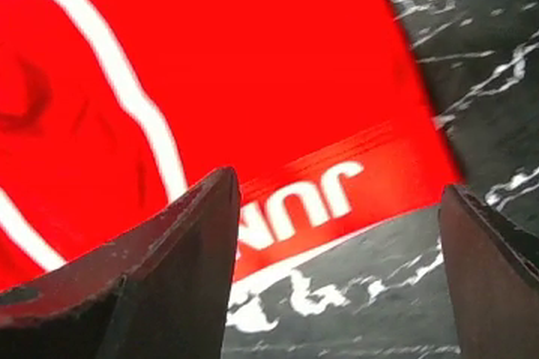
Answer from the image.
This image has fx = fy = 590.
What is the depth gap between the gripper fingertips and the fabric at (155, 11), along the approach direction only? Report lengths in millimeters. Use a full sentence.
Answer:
Ignoring sideways offset, the fabric at (155, 11) is ahead of the fingertips along the gripper's axis by 106 millimeters.
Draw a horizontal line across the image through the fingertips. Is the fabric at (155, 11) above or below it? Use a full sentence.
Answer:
The fabric at (155, 11) appears above the fingertips in the image.
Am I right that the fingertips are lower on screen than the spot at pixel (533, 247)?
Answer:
No.
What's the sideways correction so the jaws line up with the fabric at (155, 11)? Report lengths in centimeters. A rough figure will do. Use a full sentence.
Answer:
Laterally, the fabric at (155, 11) lies away from the gripper tips by 7 centimeters to the left.
